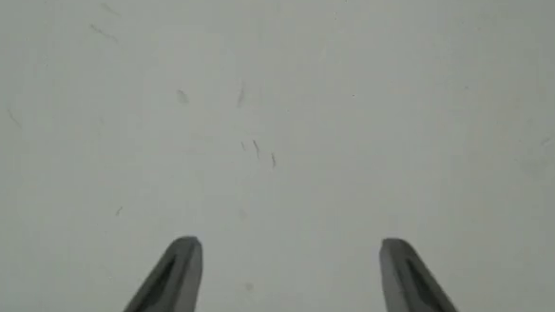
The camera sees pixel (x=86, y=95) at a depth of 0.51 m.
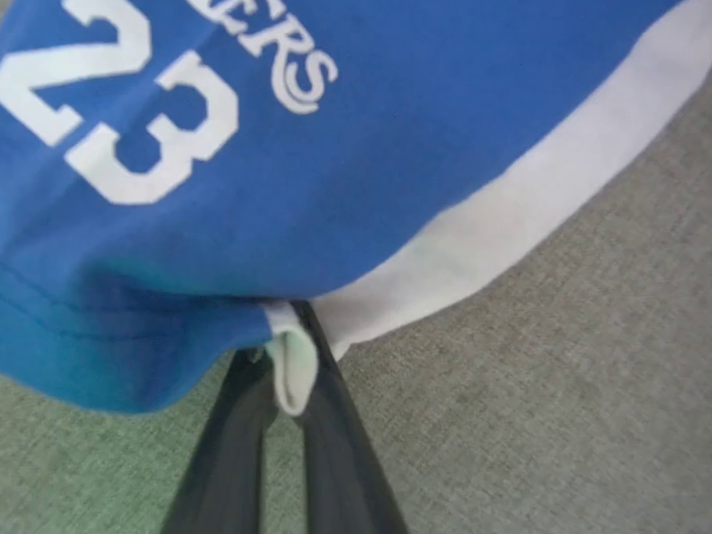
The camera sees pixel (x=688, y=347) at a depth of 0.11 m.
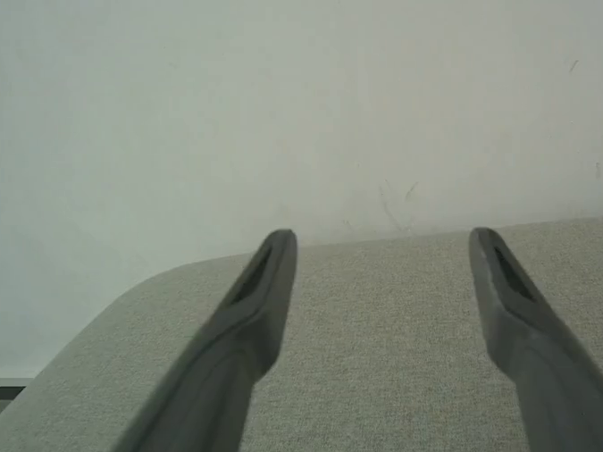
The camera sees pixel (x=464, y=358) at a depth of 0.26 m.
